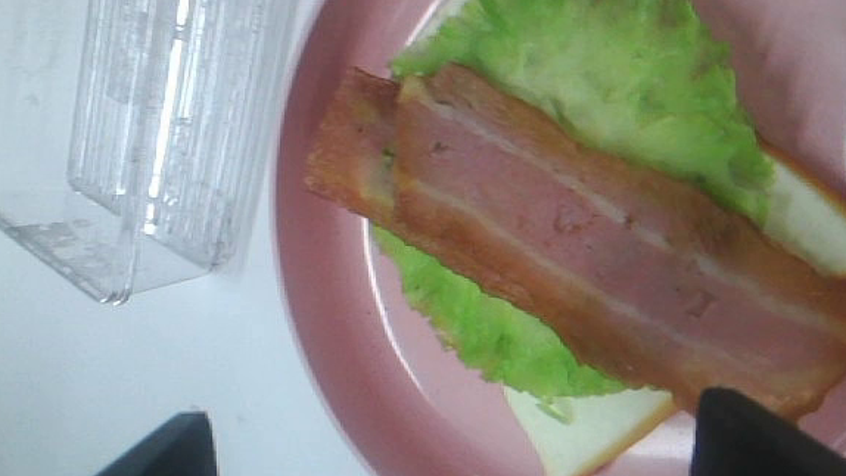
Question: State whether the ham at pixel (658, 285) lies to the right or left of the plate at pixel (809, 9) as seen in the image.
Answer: Left

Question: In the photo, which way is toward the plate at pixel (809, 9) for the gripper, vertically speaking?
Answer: Up

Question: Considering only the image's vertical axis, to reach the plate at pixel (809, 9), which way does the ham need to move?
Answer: Up

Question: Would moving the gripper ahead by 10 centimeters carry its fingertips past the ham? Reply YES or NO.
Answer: YES

